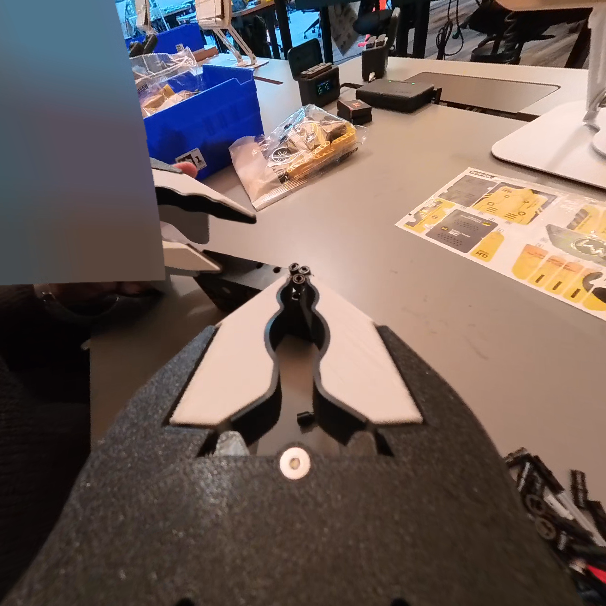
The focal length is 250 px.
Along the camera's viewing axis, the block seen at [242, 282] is 0.18 m out.
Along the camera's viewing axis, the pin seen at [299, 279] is 0.14 m out.
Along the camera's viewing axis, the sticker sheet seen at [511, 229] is 0.23 m out.
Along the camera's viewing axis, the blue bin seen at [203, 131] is 0.38 m out.
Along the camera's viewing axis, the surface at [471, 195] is 0.27 m out.
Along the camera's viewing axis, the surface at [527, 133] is 0.31 m out.
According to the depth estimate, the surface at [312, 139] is 0.35 m from the camera.
